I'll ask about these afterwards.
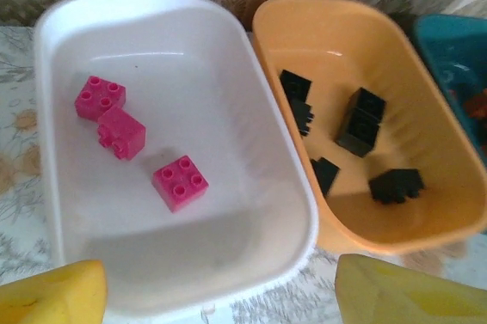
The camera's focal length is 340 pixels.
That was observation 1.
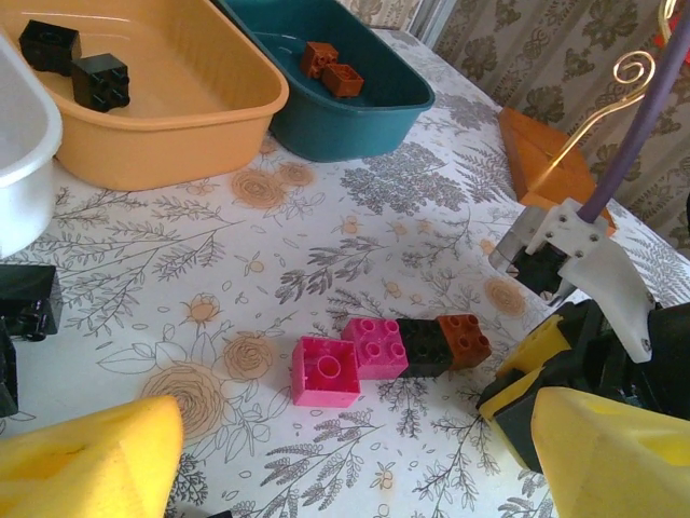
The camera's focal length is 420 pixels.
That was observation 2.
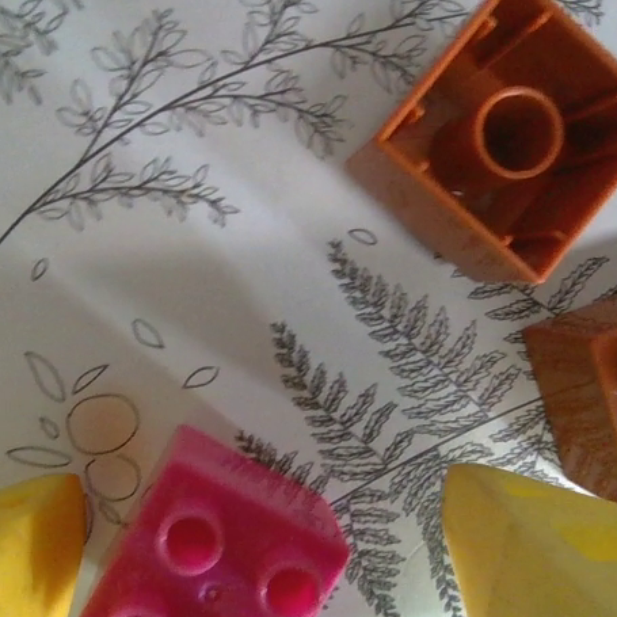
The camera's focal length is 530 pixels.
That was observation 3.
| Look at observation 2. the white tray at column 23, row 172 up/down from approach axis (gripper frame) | 0.028 m up. |
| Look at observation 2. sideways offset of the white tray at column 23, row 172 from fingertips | 0.141 m left. |
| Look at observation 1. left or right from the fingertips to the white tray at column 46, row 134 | Left. |
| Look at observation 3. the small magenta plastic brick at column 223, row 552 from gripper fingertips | 0.020 m. |
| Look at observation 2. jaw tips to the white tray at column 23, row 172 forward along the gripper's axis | 0.106 m. |
